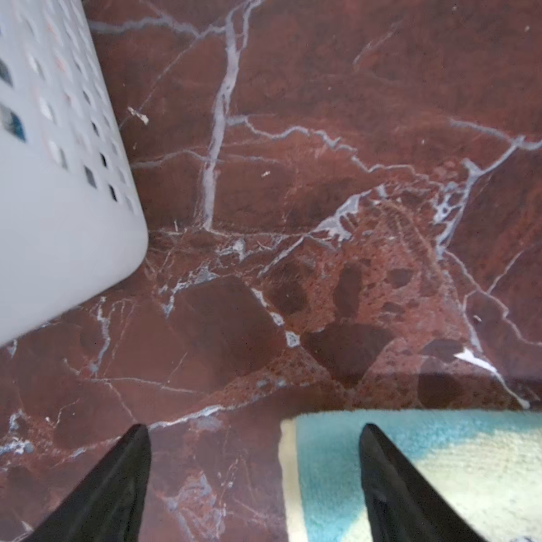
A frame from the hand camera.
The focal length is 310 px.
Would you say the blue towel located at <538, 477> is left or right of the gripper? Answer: right
